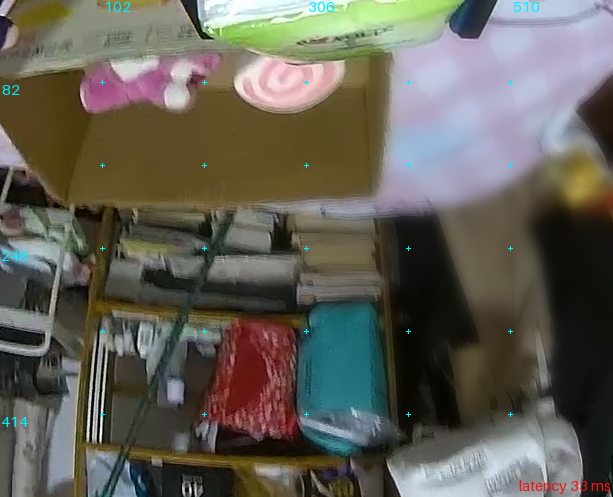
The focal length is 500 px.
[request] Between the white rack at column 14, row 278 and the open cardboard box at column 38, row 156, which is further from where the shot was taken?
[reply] The white rack.
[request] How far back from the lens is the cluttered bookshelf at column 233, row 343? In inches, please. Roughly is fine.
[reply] 43 in.
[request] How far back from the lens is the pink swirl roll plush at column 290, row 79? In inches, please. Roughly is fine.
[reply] 12 in.
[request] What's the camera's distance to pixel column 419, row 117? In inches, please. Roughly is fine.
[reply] 17 in.
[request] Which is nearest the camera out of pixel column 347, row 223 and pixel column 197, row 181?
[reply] Pixel column 197, row 181.
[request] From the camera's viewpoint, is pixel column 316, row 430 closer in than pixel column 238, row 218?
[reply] Yep.
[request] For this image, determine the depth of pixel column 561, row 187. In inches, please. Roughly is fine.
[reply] 41 in.
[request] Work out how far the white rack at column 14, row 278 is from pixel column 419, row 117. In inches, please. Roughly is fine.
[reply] 45 in.
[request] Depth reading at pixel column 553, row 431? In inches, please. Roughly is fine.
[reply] 33 in.
